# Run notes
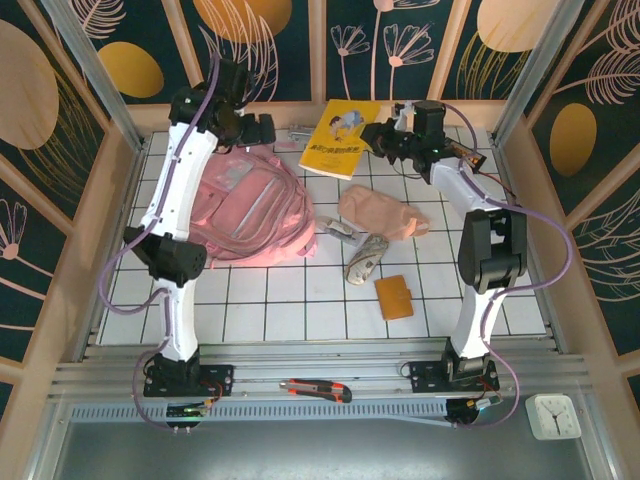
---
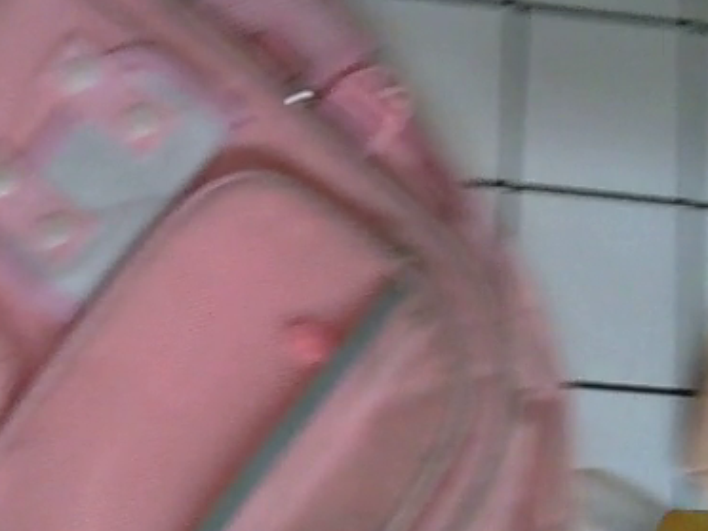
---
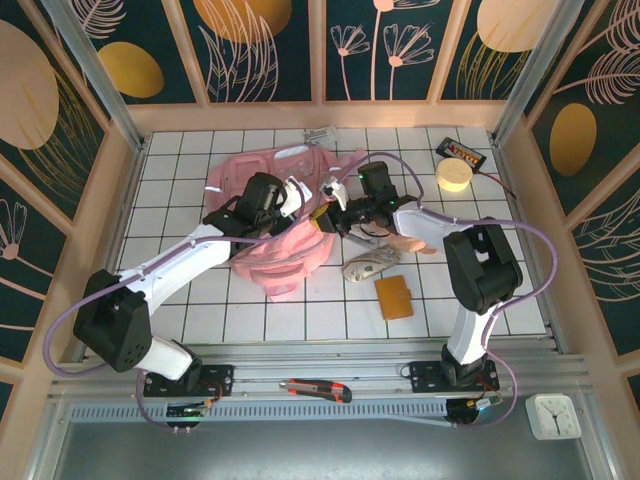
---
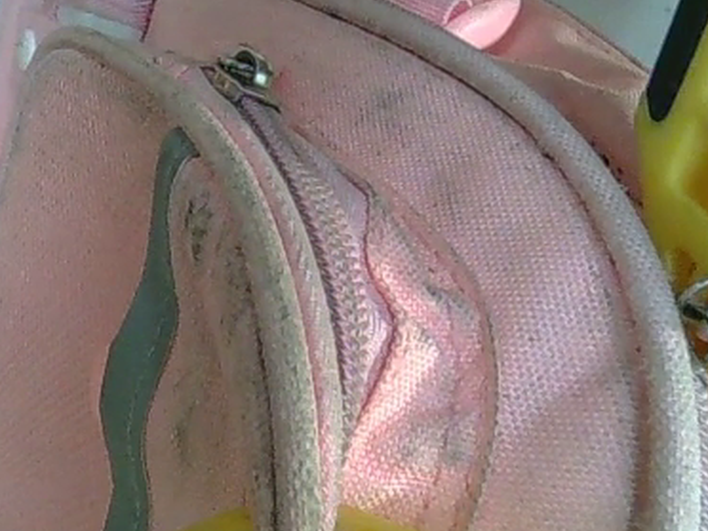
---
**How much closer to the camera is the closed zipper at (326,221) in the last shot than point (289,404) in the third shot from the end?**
0.209m

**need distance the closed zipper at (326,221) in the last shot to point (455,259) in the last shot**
0.021m

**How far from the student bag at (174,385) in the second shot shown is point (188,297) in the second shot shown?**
0.036m

